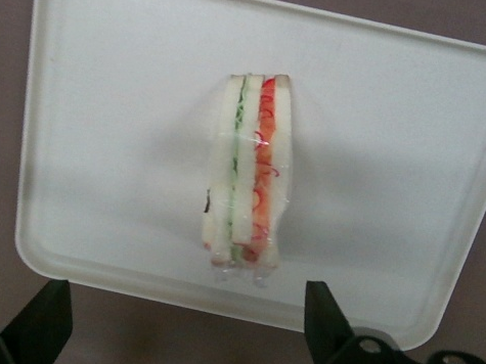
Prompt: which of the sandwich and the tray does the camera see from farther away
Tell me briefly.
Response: The tray sits farther back.

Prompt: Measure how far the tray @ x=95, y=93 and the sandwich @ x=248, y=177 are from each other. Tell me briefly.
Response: Around 14.5 centimetres, point to point.

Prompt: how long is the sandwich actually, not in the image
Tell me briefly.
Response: Around 14.0 centimetres long.

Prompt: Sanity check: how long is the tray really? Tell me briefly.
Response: Maybe 38.1 centimetres.

